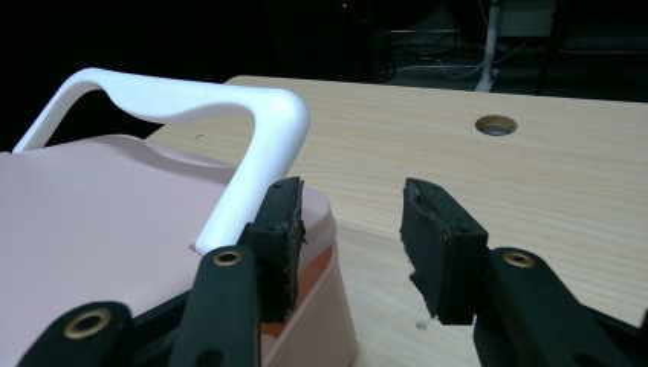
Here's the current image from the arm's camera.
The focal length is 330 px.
(1) which is nearer, the table at 550,190 or the surface at 185,109
Solution: The surface at 185,109
(2) Tell me how far into the scene the handle at 274,133 sits, measured from the camera.
Solution: 12.3 cm
(3) Find the depth of the surface at 584,280.
Solution: 26.3 cm
(4) ok so the surface at 392,23 and the surface at 373,155, which one is further away from the camera in this shot
Solution: The surface at 392,23
(5) Please identify which of the surface at 395,153 and the surface at 431,22 is nearest the camera.
Solution: The surface at 395,153
(6) What's the range from the camera to the surface at 544,222?
Solution: 30.9 cm
